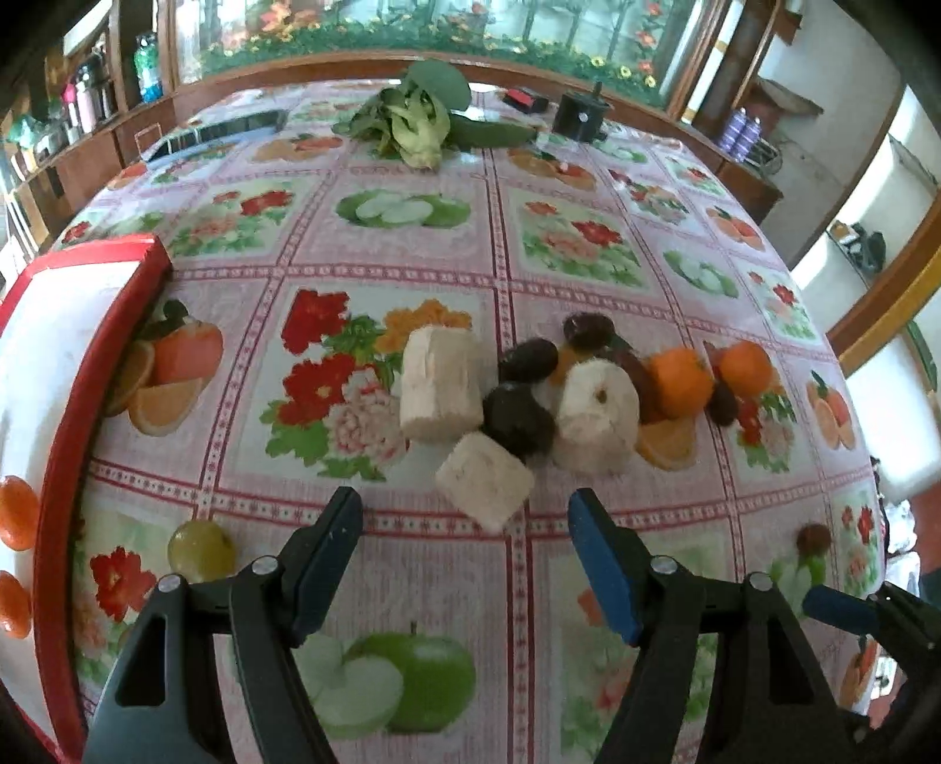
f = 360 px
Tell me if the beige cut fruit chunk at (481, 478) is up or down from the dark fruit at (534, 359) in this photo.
down
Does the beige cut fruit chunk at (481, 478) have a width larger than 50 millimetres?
nope
